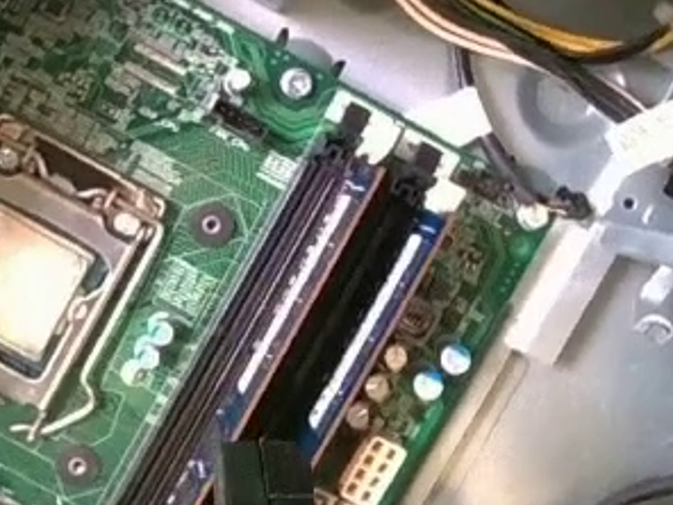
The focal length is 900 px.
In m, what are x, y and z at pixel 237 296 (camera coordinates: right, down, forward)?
(-0.026, 0.012, 0.236)

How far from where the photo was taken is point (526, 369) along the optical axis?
27.5 cm

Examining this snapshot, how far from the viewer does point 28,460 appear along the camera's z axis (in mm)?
238

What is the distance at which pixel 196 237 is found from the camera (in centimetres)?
23.7

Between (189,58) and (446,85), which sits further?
(446,85)

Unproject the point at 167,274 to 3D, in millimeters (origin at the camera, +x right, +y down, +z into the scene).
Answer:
(-45, 6, 238)

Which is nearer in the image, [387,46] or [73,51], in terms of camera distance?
[73,51]

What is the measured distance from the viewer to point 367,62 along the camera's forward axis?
0.250 meters

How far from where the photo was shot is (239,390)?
223mm

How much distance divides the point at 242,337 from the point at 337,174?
4.9 cm

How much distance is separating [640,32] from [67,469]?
7.86 inches

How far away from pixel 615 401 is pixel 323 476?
9.3cm

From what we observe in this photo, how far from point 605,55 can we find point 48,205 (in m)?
0.151

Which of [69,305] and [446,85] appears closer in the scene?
[69,305]

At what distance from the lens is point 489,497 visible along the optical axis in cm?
27.8

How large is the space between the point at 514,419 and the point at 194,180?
118mm

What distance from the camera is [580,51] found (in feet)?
0.816

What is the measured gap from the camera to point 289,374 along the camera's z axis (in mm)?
223

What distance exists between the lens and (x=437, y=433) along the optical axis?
0.262m

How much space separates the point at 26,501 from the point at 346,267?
0.109 meters

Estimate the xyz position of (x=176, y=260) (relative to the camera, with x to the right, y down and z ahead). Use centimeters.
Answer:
(-4.3, 0.2, 23.8)
